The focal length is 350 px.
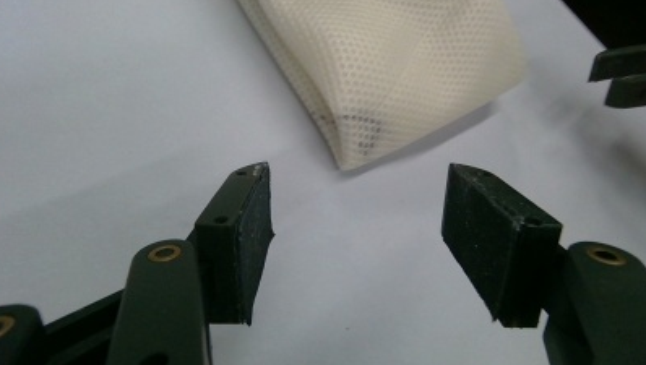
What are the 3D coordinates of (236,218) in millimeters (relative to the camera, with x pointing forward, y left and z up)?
(75, 19, -8)

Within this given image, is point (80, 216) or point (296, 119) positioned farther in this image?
point (296, 119)

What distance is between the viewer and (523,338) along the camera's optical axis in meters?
0.181

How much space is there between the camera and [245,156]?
16.3 cm

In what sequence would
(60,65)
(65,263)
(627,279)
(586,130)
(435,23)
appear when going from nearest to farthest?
(627,279)
(65,263)
(60,65)
(435,23)
(586,130)

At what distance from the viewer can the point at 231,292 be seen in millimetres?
76

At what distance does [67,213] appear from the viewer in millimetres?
125

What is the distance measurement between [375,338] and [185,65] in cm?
15.5

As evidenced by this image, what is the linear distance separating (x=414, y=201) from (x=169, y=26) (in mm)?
157

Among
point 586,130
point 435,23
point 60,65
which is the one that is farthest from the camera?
point 586,130

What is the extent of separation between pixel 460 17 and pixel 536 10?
0.876 ft

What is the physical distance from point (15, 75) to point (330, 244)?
0.479 feet

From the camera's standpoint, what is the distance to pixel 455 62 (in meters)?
0.206

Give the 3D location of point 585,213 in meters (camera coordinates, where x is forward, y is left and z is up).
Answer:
(0.260, -0.195, -0.023)

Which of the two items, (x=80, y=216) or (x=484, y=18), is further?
(x=484, y=18)

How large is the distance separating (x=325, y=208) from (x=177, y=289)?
0.110 meters

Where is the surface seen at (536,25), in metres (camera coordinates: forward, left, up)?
(0.380, -0.232, 0.171)

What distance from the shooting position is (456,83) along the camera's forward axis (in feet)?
0.679

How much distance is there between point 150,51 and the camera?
16.8 centimetres

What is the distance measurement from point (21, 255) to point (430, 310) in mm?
163

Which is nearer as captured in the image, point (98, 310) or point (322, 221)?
point (98, 310)

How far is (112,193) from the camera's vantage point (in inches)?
5.26

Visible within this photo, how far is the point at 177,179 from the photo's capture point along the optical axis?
14.6 cm
